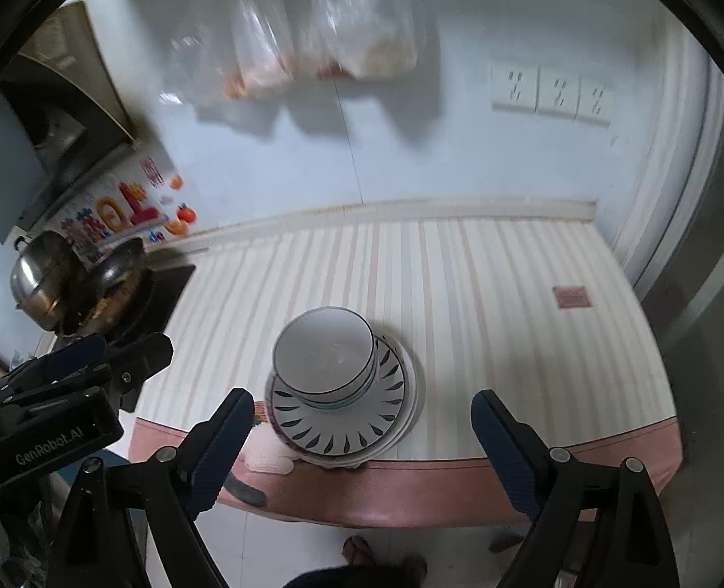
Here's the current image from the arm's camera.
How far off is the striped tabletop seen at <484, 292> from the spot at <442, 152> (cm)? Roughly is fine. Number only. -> 29
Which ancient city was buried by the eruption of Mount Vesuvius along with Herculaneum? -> Pompeii
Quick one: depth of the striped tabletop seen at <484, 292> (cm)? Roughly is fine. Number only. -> 51
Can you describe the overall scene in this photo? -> A table stands against a pale wall, with bowls and plates stacked near its front edge. On the left, metal pans sit on a stove, and plastic bags hang on the wall above the table. Black gripper parts frame the lower part of the view, and someone's foot is visible on the tiled floor below.
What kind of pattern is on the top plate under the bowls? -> It has dark, leaf-shaped marks arranged in a ring around its rim.
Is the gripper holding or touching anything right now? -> No, the gripper's black fingers are open and not holding anything.
